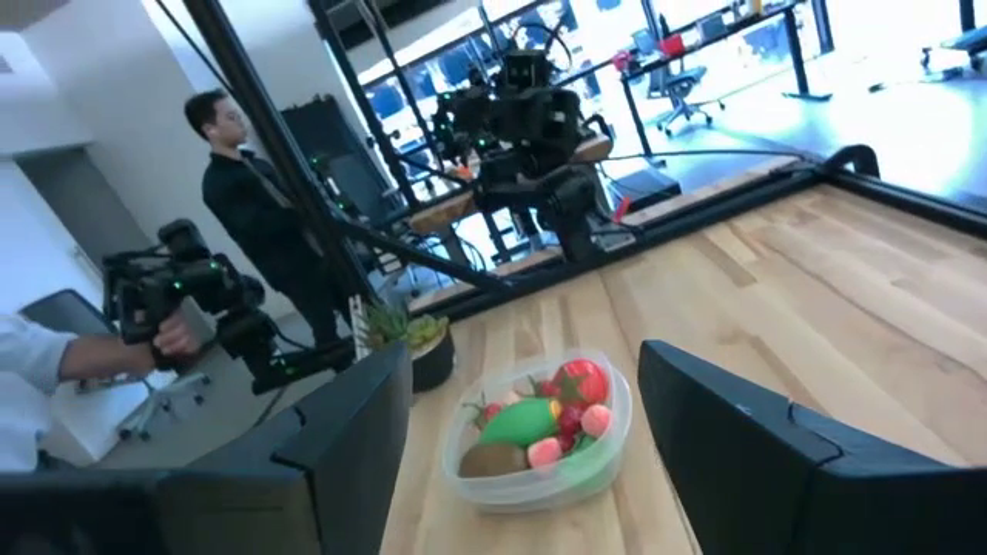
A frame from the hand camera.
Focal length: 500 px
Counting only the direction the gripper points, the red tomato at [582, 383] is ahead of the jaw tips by 30.0 centimeters.
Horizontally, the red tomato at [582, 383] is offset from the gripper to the right.
